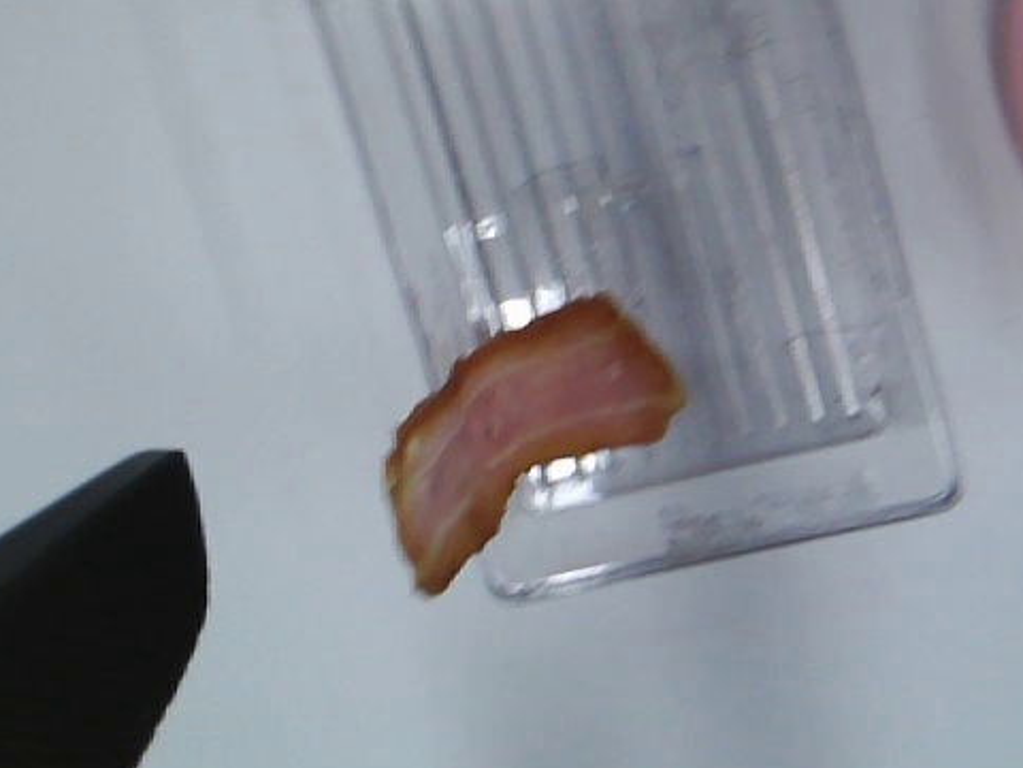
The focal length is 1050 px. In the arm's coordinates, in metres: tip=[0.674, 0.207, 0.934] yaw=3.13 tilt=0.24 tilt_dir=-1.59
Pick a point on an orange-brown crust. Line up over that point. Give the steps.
Orange-brown crust: at (589, 318)
Spot straight below the gripper: (610, 261)
Gap right in the image ≈ -0.006 m
Gap up in the image ≈ -0.017 m
Image right, in the arm's axes = (cos(yaw), sin(yaw)) = (cos(3.13), sin(3.13)) = (-1.000, 0.012)
Image up, in the arm's axes = (-sin(yaw), cos(yaw)) = (-0.012, -1.000)
Move = gap right · image right + gap up · image up = -0.006 · (-1.000, 0.012) + (-0.017) · (-0.012, -1.000) = (0.006, 0.017) m
New position = tip + move = (0.674, 0.207) + (0.006, 0.017) = (0.680, 0.224) m
Distance to move = √(0.006² + 0.017²) = 0.018 m
Lined up to begin with (within 0.02 m)? 0.018 < 0.02, so yes
